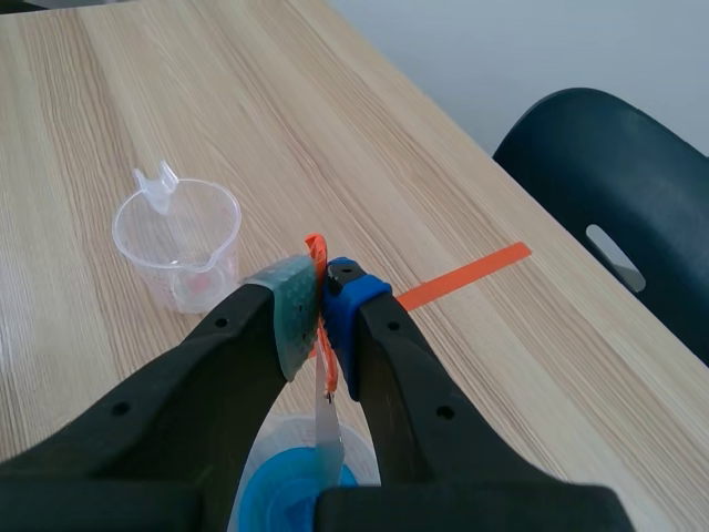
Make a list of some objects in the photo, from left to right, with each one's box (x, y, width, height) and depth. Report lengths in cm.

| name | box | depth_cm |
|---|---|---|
| clear plastic cup | [112, 162, 130, 151] | 40.7 |
| orange strip | [398, 243, 133, 68] | 44.6 |
| dark green chair | [494, 89, 215, 275] | 56.2 |

